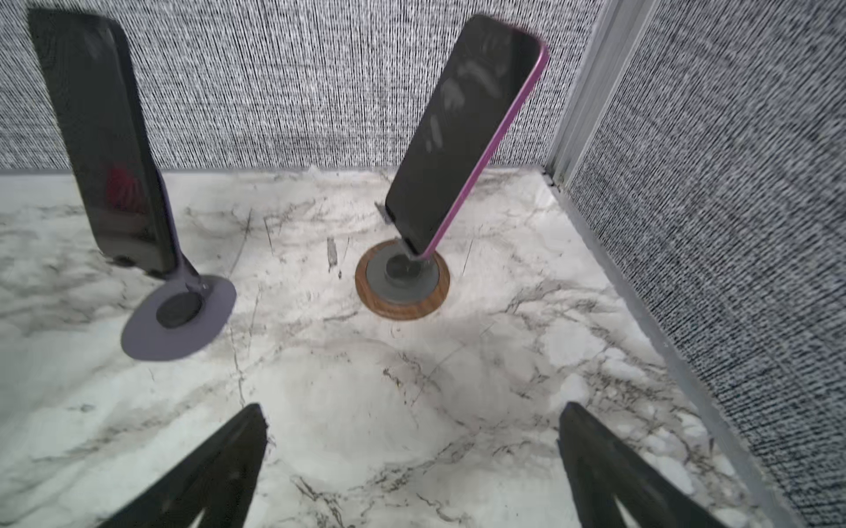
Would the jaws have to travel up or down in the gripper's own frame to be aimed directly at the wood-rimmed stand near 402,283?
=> Down
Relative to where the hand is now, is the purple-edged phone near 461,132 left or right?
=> Right
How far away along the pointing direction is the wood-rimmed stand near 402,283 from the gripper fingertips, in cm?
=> Approximately 17.5 cm
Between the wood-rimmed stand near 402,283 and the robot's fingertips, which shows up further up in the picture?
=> The wood-rimmed stand near 402,283
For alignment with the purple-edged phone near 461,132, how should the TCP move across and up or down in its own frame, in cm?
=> 3.7 cm to the right, 6.6 cm up
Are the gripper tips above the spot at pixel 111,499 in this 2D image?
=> Yes
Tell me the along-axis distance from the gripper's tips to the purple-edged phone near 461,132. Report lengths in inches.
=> Approximately 5.7 in
